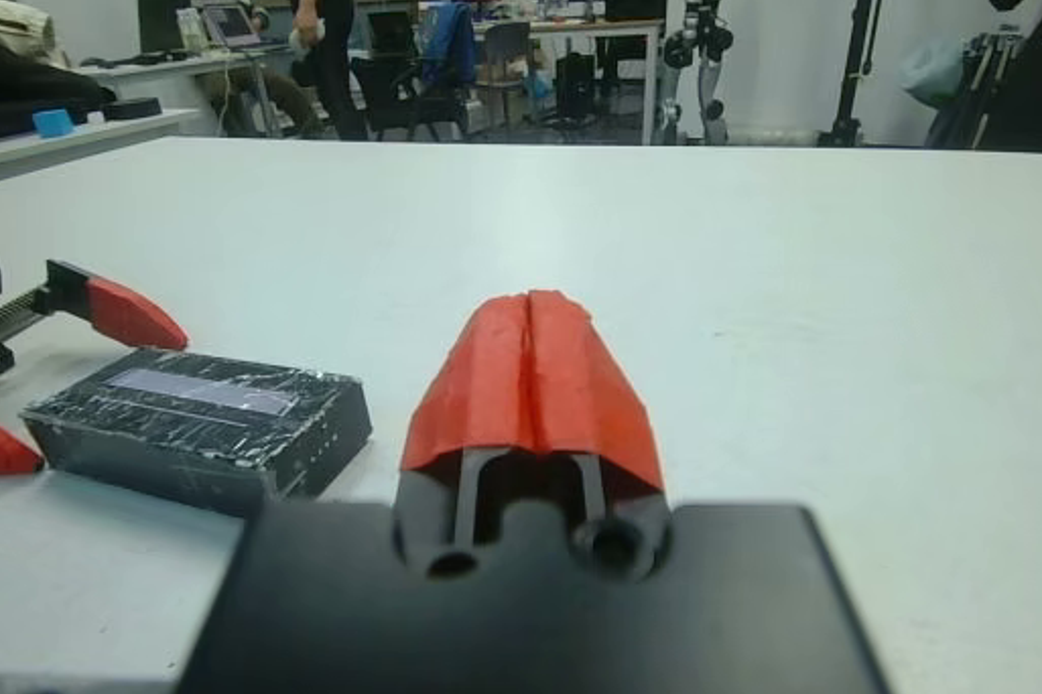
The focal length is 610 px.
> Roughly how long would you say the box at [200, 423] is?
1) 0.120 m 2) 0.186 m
1)
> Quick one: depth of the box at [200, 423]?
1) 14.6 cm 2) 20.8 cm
2)
